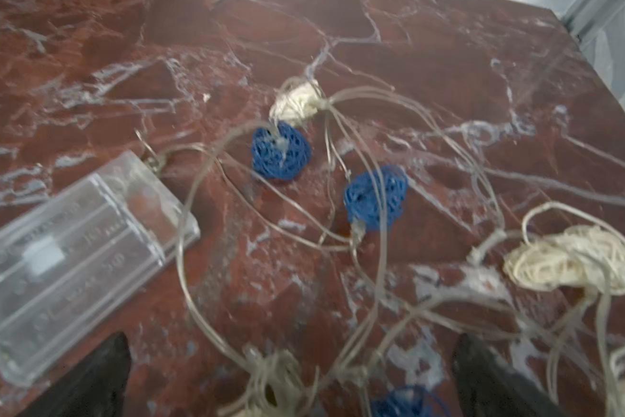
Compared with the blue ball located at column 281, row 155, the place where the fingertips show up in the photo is lower.
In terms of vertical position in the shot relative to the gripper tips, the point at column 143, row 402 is further down.
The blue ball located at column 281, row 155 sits 91 mm from the gripper's fingertips.
